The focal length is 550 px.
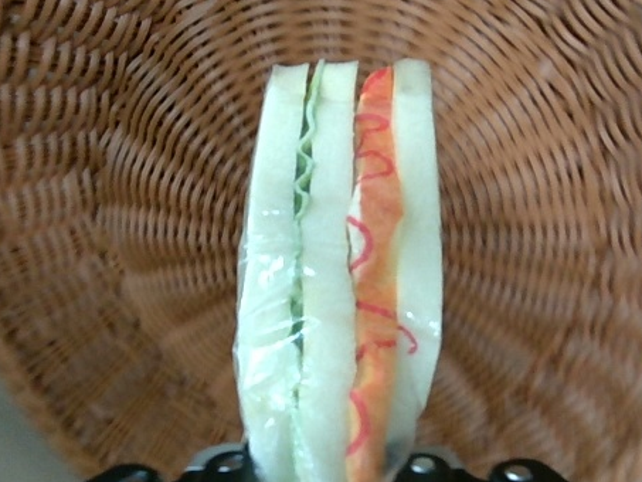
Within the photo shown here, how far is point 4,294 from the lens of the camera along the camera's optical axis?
8.97 inches

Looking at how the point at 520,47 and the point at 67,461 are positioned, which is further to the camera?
the point at 67,461

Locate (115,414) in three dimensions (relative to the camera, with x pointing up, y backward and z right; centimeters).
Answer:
(-7.6, -24.7, -8.9)

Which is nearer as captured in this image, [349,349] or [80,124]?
[349,349]

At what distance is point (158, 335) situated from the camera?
0.860ft

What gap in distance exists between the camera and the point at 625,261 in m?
0.207

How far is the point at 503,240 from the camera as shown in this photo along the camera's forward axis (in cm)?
22.3

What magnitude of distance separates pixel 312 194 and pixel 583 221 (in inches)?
5.20

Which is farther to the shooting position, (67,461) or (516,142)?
(67,461)

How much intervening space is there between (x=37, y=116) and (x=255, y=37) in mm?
88

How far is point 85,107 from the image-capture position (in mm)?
232

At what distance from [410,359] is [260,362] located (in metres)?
0.034

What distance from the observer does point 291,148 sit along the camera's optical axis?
5.63 inches

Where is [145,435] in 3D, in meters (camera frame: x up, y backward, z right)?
(-0.086, -0.249, -0.077)

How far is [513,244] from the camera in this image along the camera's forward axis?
22.2cm

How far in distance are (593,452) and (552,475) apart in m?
0.129

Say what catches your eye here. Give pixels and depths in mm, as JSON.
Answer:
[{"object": "basket", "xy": [594, 179], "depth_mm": 210}]

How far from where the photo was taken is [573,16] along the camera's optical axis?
0.606 feet
